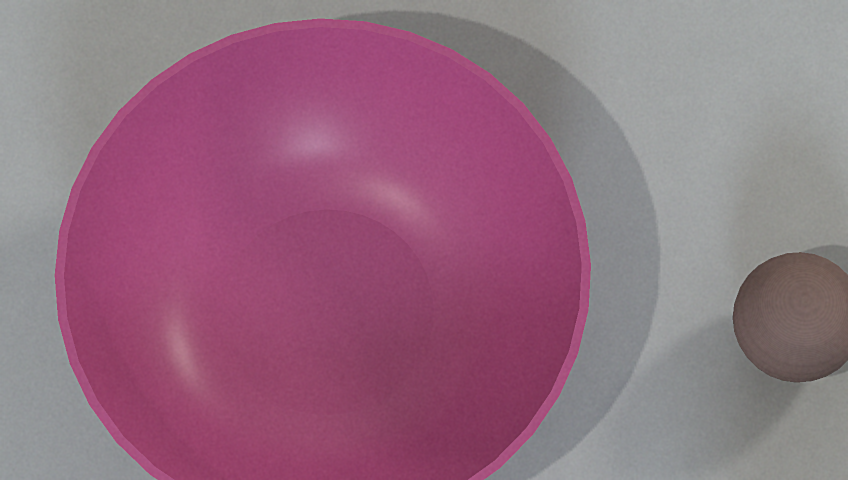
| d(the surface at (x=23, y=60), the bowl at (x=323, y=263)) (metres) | 0.13 |
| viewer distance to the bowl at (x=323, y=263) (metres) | 1.11 |
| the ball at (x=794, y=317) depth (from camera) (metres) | 1.06 |
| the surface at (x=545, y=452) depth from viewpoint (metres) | 1.09 |
